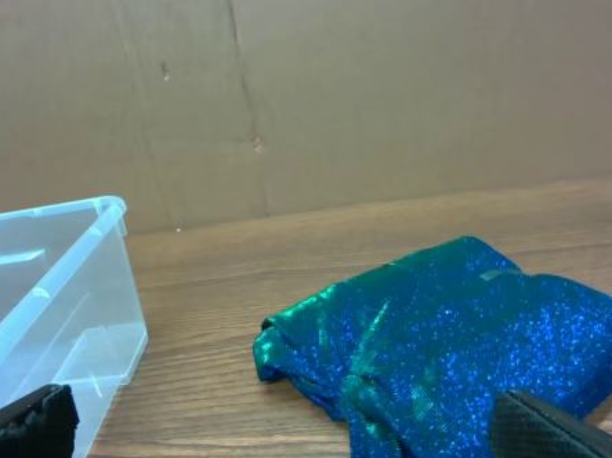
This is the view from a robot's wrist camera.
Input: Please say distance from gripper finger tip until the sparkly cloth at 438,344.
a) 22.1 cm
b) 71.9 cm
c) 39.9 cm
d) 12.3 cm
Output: a)
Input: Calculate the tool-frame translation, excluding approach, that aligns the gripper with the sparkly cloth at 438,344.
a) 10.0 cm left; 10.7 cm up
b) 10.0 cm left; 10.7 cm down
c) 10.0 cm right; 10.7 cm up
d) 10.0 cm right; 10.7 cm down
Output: d)
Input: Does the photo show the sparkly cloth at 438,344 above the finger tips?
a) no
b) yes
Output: b)
